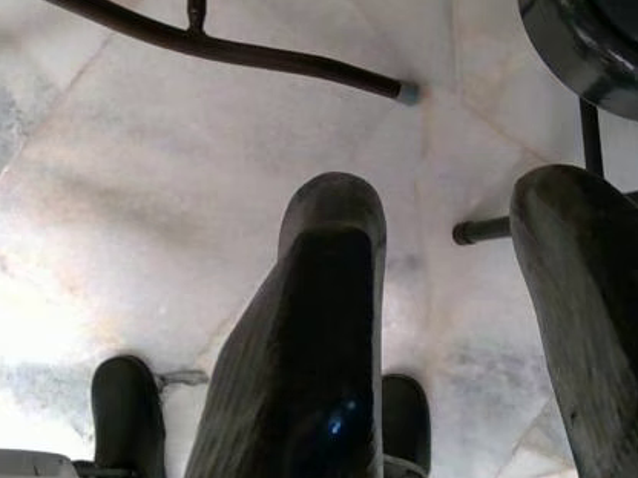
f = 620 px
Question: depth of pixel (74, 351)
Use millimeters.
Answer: Approx. 706 millimeters

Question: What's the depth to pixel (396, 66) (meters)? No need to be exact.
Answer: Approx. 0.68 meters

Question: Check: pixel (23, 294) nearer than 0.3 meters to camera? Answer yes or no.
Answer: No

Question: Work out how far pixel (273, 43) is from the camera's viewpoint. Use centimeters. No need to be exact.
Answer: Approx. 70 centimeters

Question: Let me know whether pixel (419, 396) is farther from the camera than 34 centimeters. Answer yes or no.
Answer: Yes

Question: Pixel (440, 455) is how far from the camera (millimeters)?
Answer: Approx. 646 millimeters

